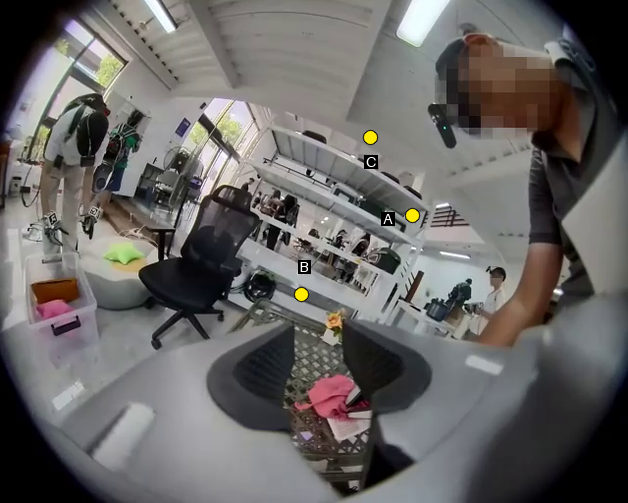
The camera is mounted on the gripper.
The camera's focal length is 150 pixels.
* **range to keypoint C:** 175 cm
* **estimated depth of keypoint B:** 197 cm
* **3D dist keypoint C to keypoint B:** 246 cm
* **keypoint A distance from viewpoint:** 173 cm
